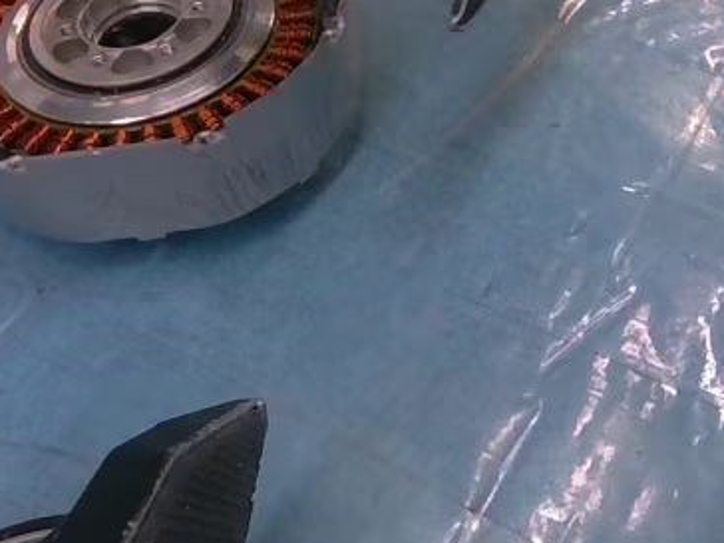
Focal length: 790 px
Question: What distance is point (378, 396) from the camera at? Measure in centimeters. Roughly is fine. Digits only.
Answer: 15

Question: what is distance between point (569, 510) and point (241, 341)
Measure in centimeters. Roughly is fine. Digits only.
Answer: 7

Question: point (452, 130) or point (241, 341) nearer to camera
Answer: point (241, 341)

